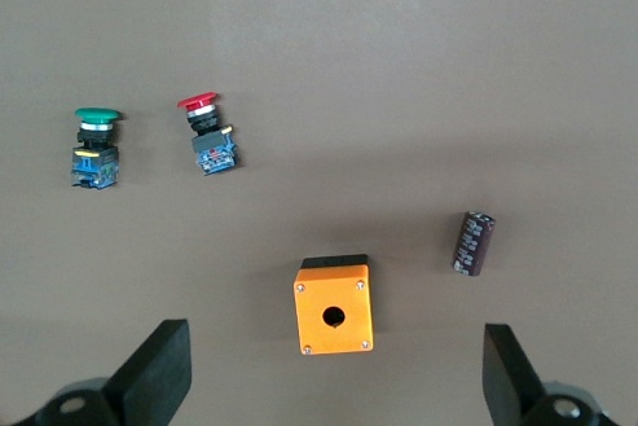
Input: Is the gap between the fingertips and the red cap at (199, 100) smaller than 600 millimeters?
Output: yes
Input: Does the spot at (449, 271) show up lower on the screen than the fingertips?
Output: no
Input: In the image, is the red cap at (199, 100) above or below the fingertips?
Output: above
